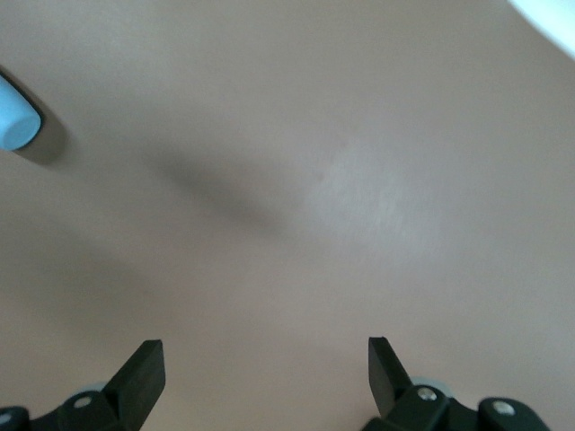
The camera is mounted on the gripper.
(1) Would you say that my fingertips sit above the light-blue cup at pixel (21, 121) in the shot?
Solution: no
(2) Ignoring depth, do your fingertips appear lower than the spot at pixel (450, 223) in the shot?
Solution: yes
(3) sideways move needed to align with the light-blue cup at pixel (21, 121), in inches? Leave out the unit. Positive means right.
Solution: -10.3
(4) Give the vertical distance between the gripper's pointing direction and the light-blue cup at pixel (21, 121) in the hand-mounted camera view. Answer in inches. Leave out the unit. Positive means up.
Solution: 5.3
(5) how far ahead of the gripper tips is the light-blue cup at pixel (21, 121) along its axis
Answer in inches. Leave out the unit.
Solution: 8.2
